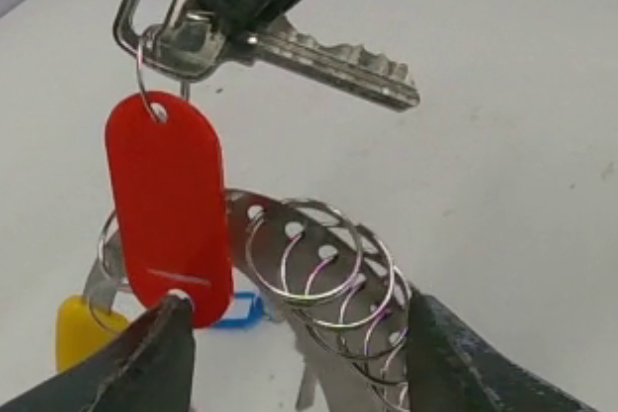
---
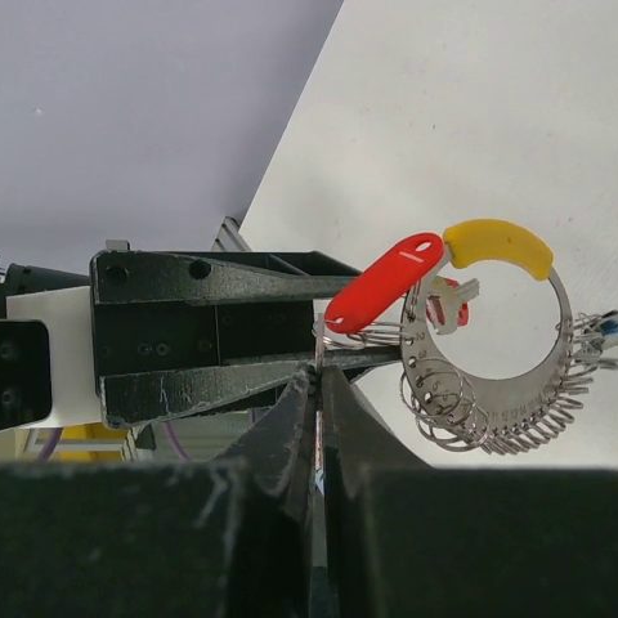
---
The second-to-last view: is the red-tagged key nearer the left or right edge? left
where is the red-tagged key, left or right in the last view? right
